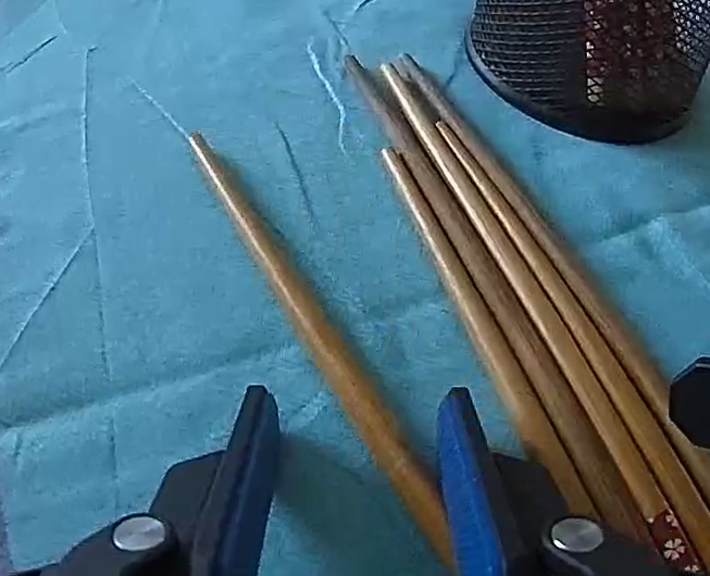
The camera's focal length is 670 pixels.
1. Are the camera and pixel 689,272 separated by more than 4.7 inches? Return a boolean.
true
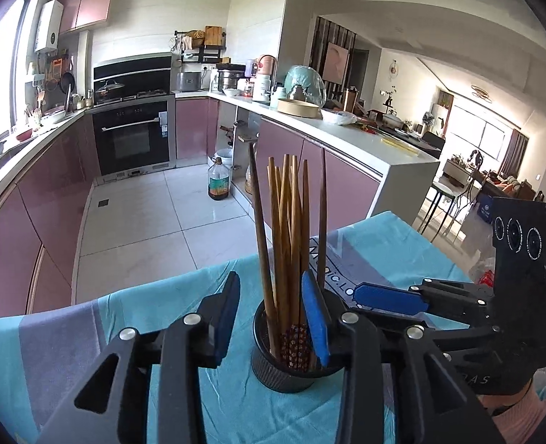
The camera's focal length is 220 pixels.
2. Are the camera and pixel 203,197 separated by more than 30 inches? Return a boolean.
true
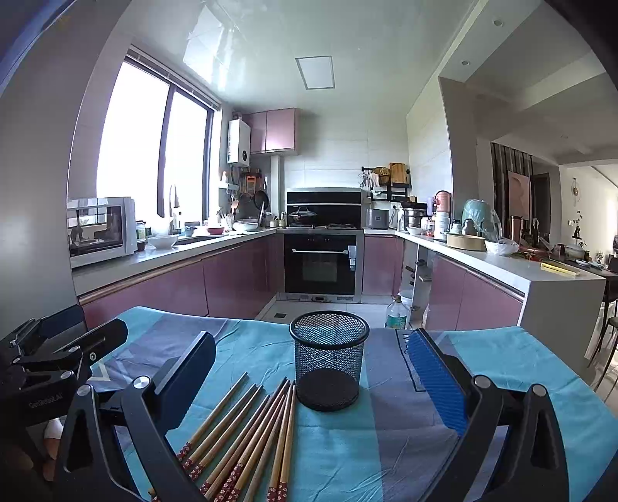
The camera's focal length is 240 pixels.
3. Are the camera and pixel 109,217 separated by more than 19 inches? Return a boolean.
true
